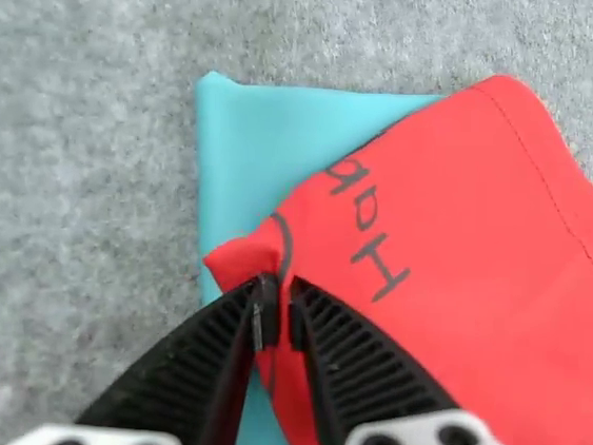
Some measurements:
### How far away from the viewer does the teal shirt seen at <259, 152> sit? I need it in m.
Estimated at 0.160 meters.

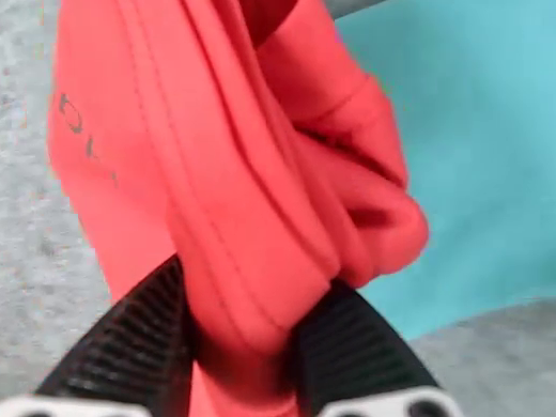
### How far away from the viewer does the spot at pixel <406, 52> sit? I need it in m.
Estimated at 0.178 meters.

